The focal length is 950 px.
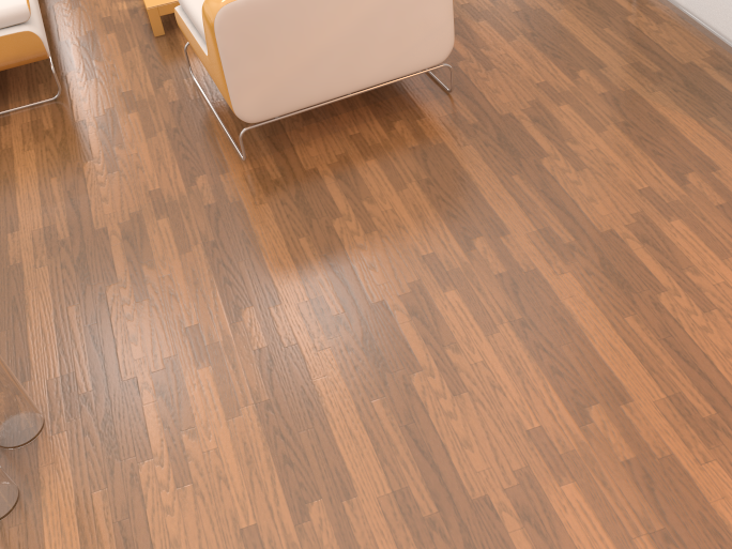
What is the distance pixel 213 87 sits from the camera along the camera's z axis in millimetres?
4128

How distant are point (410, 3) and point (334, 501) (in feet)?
6.29

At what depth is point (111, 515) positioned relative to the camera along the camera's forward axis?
250 cm

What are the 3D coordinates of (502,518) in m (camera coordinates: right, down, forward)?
(0.34, 0.61, 2.36)

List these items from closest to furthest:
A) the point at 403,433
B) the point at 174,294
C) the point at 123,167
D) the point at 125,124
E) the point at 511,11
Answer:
1. the point at 403,433
2. the point at 174,294
3. the point at 123,167
4. the point at 125,124
5. the point at 511,11

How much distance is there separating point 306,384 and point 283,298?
39cm

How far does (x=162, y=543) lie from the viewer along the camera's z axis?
242 centimetres

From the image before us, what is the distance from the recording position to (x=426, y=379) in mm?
2732

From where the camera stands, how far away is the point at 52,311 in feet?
10.3

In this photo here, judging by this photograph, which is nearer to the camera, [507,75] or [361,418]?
[361,418]

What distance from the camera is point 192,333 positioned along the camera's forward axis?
9.80 ft

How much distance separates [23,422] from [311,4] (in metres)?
1.71

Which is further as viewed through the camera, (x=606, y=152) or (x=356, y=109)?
(x=356, y=109)

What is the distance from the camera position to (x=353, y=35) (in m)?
3.49

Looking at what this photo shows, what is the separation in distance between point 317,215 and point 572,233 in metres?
0.89

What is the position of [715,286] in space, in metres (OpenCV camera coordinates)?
(1.06, 0.04, 2.88)

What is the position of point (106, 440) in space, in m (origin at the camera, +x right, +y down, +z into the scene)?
(-0.74, 0.47, 2.70)

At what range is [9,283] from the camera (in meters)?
3.28

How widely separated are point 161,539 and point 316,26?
6.17 ft

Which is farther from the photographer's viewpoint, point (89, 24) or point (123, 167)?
point (89, 24)

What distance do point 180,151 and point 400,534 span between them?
200 centimetres

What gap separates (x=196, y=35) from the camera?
3736mm

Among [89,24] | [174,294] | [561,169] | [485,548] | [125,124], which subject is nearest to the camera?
[485,548]
